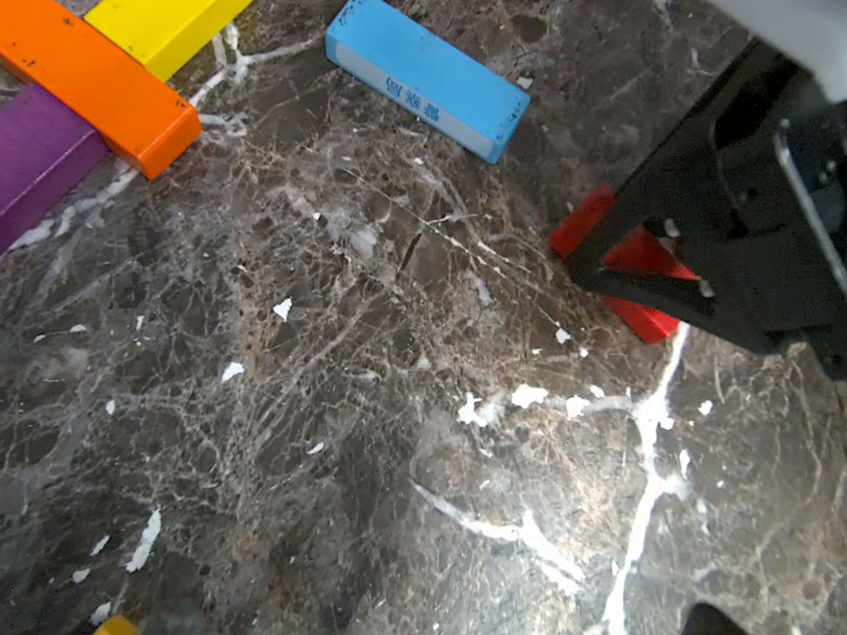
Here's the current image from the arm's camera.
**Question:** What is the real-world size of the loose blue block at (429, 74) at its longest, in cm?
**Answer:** about 8.7 centimeters

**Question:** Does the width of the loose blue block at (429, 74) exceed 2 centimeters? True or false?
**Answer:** true

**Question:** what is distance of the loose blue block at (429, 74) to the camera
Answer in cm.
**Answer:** about 21.2 centimeters

